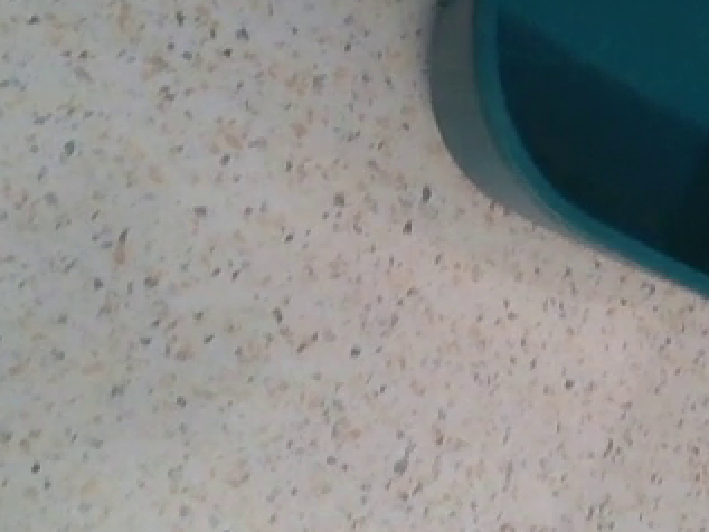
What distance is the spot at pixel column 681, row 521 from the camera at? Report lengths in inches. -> Roughly 11.6 in.
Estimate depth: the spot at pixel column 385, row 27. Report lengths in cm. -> Around 26.0 cm.
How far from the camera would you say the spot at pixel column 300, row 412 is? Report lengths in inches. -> I'd estimate 10.1 in.
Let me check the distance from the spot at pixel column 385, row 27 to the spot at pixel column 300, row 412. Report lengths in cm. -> Straight line: 11.5 cm.
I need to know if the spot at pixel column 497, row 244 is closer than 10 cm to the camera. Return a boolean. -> False
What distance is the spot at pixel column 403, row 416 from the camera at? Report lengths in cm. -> It's 26.6 cm away.
